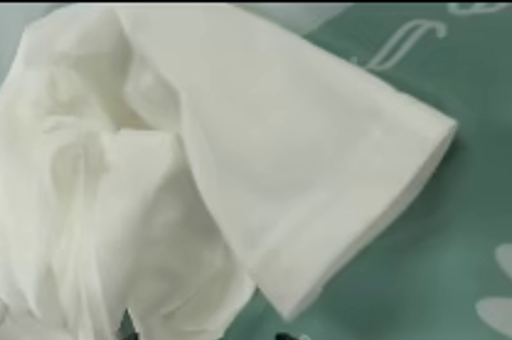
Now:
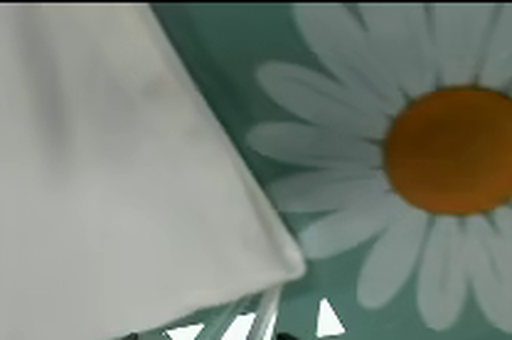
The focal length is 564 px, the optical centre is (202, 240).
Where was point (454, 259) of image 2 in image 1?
out of view
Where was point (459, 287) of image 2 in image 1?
out of view
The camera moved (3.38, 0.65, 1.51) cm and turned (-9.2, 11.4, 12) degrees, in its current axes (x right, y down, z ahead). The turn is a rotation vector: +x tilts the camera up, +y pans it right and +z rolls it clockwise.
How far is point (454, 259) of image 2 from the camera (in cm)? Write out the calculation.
Same point in image 1: out of view, so can't triangulate
Depth ≈ 18.7 cm
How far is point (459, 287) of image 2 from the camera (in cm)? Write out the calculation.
Same point in image 1: out of view, so can't triangulate
Depth ≈ 19.2 cm
